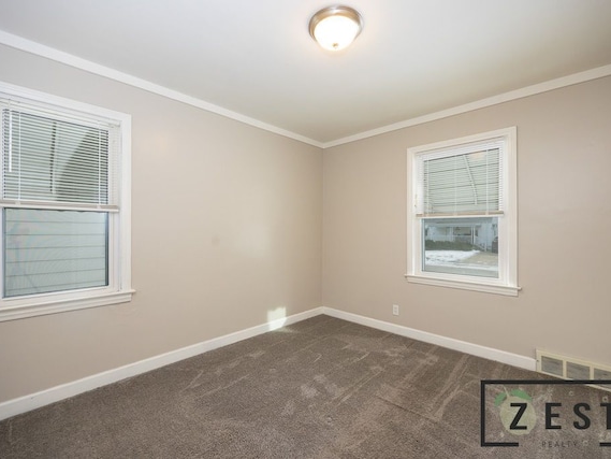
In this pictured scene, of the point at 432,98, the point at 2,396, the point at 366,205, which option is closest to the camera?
the point at 2,396

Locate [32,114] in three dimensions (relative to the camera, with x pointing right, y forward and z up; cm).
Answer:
(-204, 216, 86)

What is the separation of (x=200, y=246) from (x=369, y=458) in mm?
2321

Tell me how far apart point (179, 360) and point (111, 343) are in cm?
66

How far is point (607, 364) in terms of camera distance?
7.75 ft

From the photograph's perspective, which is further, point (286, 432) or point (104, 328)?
point (104, 328)

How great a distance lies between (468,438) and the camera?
182 centimetres

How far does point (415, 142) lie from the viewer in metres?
3.46

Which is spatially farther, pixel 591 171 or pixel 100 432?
pixel 591 171

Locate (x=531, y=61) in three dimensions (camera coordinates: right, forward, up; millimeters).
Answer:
(1804, 2305, 1340)

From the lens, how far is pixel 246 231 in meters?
3.47

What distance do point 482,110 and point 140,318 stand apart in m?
3.93

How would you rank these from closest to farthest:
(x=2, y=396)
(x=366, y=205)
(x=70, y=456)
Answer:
(x=70, y=456)
(x=2, y=396)
(x=366, y=205)

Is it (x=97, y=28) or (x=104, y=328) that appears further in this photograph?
(x=104, y=328)

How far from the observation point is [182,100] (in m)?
2.88

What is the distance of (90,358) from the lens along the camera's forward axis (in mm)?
2353

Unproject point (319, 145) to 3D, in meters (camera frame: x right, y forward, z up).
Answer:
(0.21, 4.39, 1.27)

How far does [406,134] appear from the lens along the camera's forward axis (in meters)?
3.53

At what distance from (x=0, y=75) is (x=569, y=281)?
470cm

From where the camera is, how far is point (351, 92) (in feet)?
9.29

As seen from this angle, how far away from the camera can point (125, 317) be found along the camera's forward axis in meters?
2.54

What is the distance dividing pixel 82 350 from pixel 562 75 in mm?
4640

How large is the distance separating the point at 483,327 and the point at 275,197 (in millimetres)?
2773
